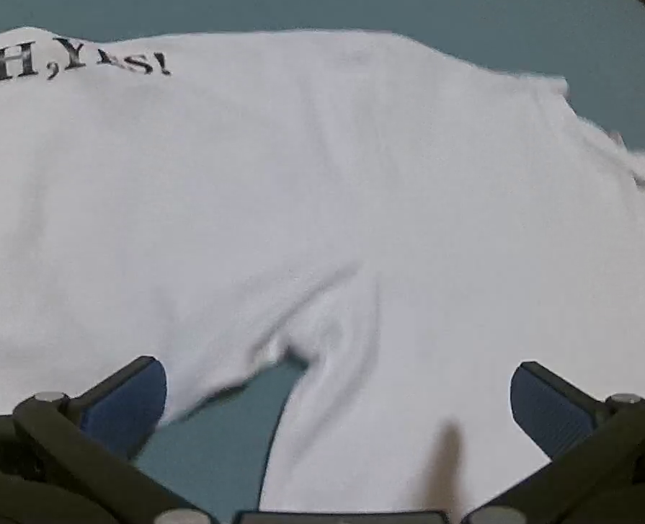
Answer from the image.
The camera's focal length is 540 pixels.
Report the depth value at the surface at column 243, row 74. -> 21.4 cm
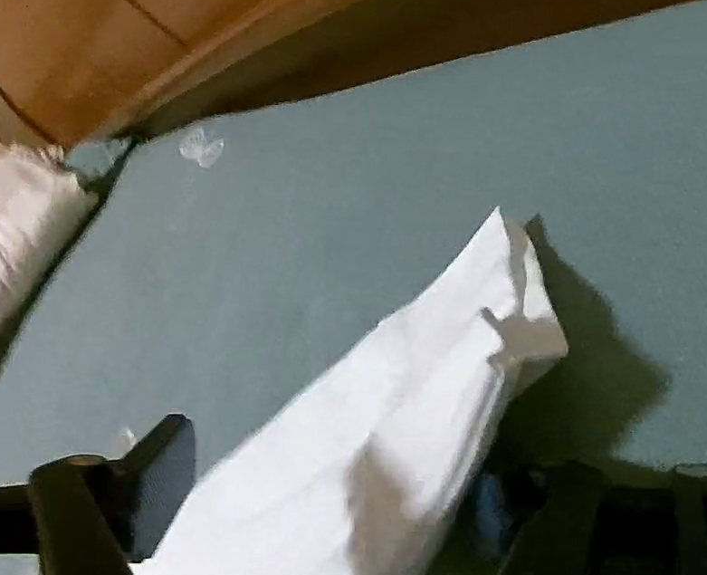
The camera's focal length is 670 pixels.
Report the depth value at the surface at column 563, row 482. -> 9.2 cm
